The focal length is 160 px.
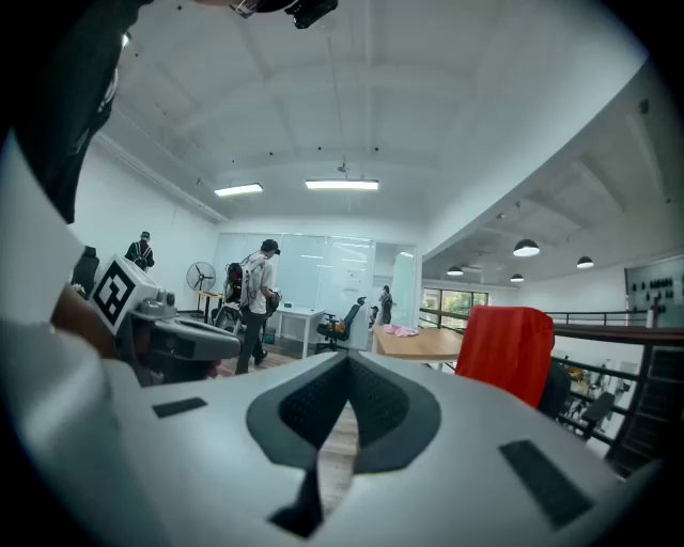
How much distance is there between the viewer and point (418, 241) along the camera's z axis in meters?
3.67

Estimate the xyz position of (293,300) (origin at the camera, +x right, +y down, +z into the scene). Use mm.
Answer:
(-1277, 688, 3663)

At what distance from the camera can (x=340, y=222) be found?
12.990ft

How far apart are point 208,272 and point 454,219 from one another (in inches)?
245.49

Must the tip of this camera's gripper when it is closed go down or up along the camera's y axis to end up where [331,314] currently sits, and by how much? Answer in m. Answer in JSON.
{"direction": "down", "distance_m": 0.878}

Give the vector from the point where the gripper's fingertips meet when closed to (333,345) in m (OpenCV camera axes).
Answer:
(-0.264, 1.428, 2.943)

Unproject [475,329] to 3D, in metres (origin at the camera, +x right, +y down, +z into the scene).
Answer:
(0.500, 0.228, 0.517)

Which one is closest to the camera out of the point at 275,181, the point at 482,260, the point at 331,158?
the point at 331,158

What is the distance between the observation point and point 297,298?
144.47 inches

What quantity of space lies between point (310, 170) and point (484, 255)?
6865 millimetres

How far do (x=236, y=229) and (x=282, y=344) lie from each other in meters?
3.65

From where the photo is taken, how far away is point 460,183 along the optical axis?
2.05 m

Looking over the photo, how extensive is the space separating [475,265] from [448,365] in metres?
5.04

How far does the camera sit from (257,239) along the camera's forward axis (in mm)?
4088

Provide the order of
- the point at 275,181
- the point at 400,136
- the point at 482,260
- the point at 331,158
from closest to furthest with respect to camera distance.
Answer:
the point at 400,136
the point at 331,158
the point at 275,181
the point at 482,260

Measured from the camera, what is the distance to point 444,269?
243.07 inches

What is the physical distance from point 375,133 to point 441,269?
5705mm

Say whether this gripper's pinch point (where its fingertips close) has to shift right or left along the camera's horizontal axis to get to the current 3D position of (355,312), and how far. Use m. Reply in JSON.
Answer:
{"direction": "right", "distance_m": 0.159}

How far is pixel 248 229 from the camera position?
13.839 feet

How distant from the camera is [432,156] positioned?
259.2 cm

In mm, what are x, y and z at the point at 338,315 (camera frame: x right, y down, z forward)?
(-208, 989, 3534)

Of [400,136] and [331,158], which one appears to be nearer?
[400,136]

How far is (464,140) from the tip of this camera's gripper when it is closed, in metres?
3.22

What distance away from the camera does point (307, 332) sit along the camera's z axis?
8.676 ft

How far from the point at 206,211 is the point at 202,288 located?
7.502 feet

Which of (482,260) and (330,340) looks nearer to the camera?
(330,340)

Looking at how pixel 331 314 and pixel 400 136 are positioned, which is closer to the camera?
pixel 400 136
